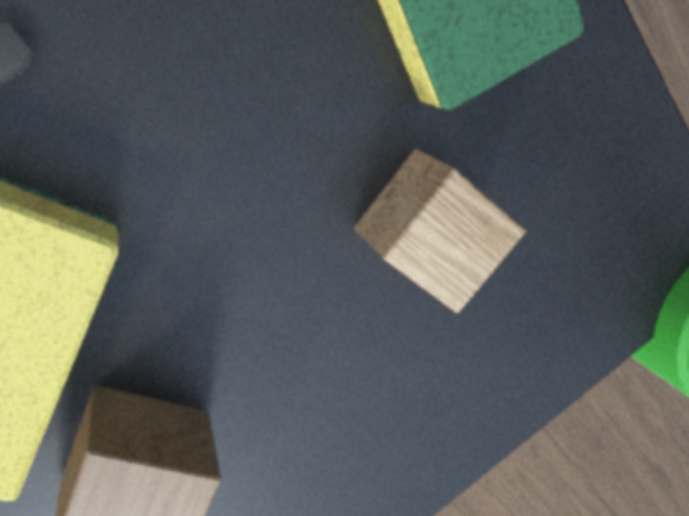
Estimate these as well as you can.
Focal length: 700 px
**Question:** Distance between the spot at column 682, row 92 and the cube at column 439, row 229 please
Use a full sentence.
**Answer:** The cube at column 439, row 229 lies at a distance from the spot at column 682, row 92 of about 105.2 cm.

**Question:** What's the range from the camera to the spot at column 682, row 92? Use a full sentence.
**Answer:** From where the picture was taken, the spot at column 682, row 92 is about 115.8 cm away.

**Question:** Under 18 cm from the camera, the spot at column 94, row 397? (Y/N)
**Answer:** N

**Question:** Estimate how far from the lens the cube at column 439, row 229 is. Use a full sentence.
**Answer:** The image puts the cube at column 439, row 229 at a depth of 26.1 cm.

